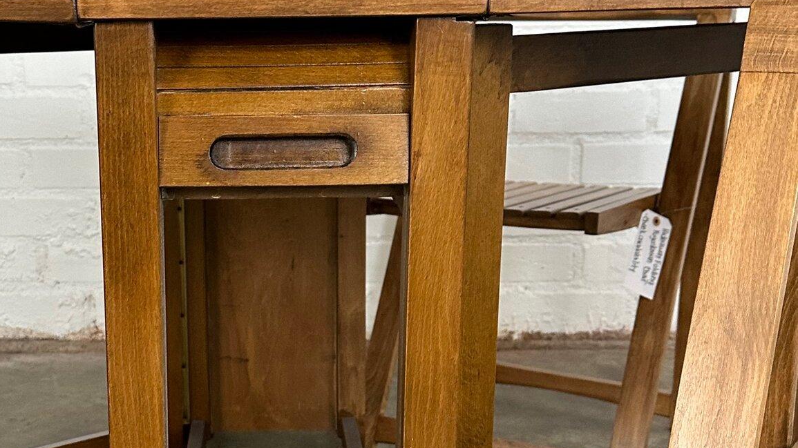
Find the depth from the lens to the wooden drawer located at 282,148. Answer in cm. 137.4
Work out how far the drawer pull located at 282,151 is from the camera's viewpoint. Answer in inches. 54.1
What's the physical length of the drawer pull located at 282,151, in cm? 10.9
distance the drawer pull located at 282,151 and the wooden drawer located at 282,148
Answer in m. 0.002
